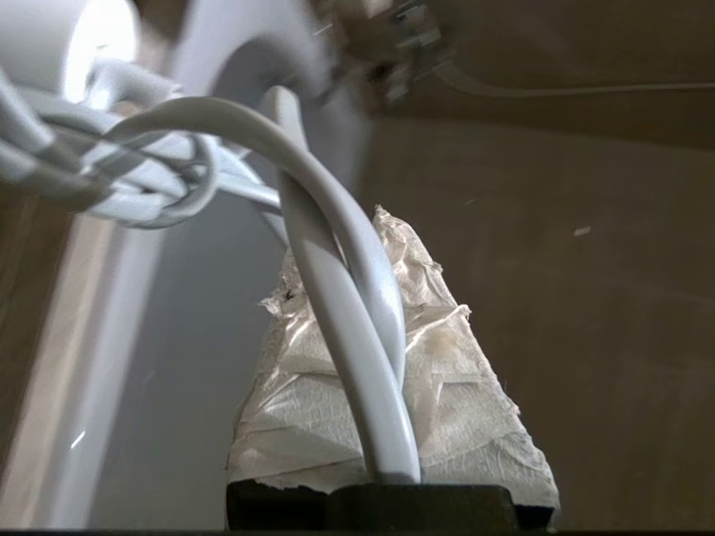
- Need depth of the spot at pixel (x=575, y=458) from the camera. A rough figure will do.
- 1.14m
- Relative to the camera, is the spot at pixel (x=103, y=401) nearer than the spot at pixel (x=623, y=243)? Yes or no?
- Yes
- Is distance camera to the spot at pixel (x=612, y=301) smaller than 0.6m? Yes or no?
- No
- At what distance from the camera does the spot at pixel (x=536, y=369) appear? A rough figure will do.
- 1.18m
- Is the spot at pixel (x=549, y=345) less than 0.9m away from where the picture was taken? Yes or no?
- No
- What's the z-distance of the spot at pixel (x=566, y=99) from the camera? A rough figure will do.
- 1.05m
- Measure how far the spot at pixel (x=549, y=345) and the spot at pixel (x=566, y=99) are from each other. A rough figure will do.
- 0.50m
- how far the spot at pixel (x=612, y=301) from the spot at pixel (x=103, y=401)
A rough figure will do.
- 1.01m
